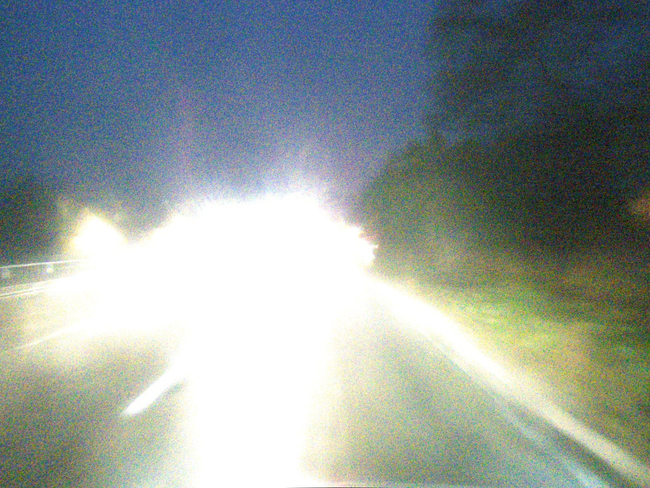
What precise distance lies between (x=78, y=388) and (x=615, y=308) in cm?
891

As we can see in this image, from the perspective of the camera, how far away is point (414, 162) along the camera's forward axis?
98.1 feet

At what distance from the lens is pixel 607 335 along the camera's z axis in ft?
28.1

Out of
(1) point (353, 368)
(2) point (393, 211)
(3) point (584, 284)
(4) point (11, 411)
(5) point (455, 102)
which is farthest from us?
(2) point (393, 211)

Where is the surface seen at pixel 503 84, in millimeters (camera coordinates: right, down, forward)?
(4950, -4203, 18057)

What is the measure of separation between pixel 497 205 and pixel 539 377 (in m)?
23.9

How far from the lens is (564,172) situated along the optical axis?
1918 centimetres

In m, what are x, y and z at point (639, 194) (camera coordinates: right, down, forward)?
(8.54, -1.29, 17.67)

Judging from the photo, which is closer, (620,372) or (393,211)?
(620,372)

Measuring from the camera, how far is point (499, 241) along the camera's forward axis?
2724 cm

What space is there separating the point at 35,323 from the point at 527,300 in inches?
376

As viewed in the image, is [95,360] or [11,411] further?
[95,360]

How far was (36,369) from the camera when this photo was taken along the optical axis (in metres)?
8.09

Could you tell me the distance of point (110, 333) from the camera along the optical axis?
36.6ft

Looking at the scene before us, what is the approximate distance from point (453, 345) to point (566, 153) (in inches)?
470

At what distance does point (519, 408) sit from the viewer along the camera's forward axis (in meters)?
6.19

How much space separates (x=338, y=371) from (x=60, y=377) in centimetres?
314

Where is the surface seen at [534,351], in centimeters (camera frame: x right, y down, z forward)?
(249, 122, 775)

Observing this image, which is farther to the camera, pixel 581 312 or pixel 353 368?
pixel 581 312

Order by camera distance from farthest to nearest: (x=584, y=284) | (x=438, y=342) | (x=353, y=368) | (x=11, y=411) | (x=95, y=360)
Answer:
(x=584, y=284) > (x=438, y=342) > (x=95, y=360) > (x=353, y=368) > (x=11, y=411)

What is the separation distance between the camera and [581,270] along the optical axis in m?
17.0

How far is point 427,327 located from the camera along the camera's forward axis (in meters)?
11.4

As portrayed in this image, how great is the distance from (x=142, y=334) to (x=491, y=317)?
5643 mm
